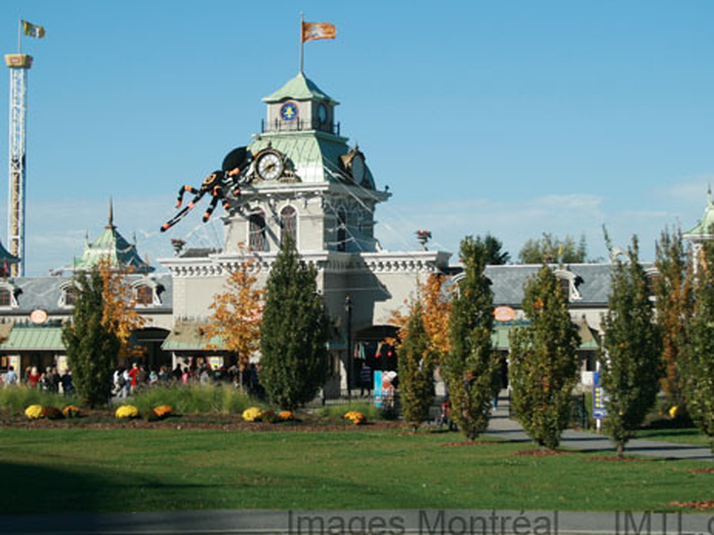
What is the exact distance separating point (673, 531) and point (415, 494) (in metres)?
5.09

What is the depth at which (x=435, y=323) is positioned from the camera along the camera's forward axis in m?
50.8

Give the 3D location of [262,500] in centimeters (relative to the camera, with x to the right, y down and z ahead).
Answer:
(-142, 350, 1791)

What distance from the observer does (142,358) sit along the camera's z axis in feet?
207

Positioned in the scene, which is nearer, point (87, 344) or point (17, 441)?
point (17, 441)

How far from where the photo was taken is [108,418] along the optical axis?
3613cm

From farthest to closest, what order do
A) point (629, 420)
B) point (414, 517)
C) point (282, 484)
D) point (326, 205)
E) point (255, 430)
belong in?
point (326, 205)
point (255, 430)
point (629, 420)
point (282, 484)
point (414, 517)

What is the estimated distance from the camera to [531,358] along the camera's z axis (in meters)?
28.1

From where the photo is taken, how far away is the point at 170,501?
57.8 ft

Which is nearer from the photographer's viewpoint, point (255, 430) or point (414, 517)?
point (414, 517)

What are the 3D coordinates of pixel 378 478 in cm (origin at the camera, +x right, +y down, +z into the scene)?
(39, 385, 2170)

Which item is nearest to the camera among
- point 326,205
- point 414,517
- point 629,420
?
point 414,517

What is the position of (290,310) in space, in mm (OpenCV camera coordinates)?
(-2186, 1423, 39187)

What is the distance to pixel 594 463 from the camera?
25270mm

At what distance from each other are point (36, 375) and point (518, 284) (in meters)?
24.3

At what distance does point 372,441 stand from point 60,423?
10352 mm

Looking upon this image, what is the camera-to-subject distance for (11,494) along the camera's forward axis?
18603 millimetres

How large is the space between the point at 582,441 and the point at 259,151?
100ft

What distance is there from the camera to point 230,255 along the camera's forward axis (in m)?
57.6

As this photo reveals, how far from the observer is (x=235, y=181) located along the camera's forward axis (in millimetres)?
58055

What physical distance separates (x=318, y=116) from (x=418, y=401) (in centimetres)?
2823

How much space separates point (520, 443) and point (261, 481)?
12.1 meters

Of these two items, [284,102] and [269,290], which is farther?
[284,102]
